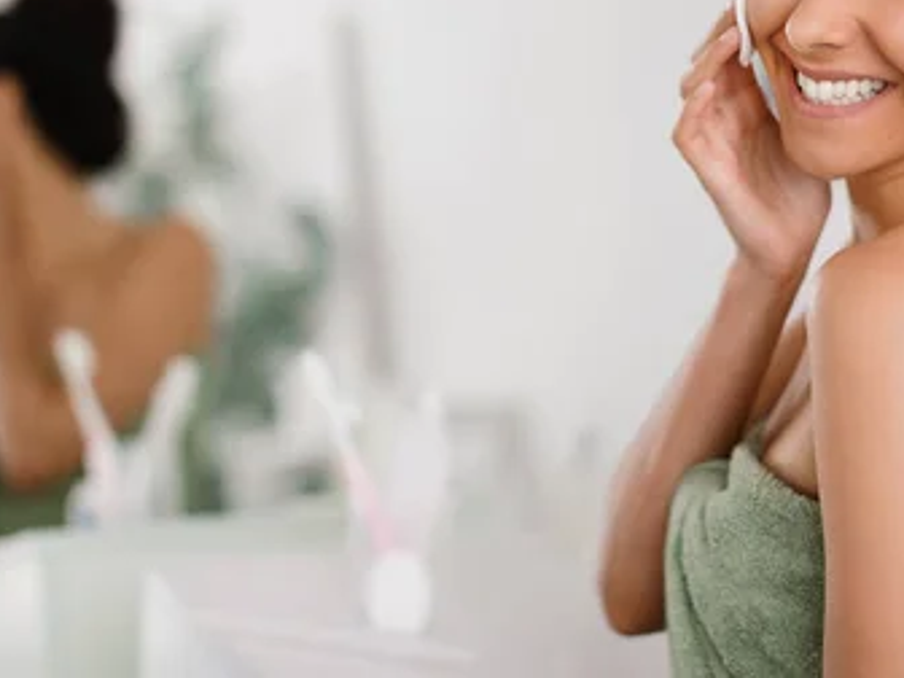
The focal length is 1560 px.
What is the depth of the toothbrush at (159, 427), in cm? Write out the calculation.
Edge pixels: (175, 358), (156, 517)
True size parallel to the image plane ≈ 14.8 cm
Size in the image = √((175 − 156)² + (517 − 358)²) = 160 px
Distance from the camera = focal length × true size ÷ size in the image = 1560 × 14.8 ÷ 160 = 144.3 cm
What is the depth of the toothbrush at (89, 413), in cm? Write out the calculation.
Edge pixels: (79, 330), (96, 526)
True size parallel to the image plane ≈ 17.7 cm
Size in the image = √((96 − 79)² + (526 − 330)²) = 197 px
Distance from the camera = focal length × true size ÷ size in the image = 1560 × 17.7 ÷ 197 = 140.2 cm
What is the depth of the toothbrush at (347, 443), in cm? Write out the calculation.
Edge pixels: (314, 350), (387, 551)
True size parallel to the image plane ≈ 14.4 cm
Size in the image = √((387 − 314)² + (551 − 350)²) = 214 px
Distance from the camera = focal length × true size ÷ size in the image = 1560 × 14.4 ÷ 214 = 105.0 cm
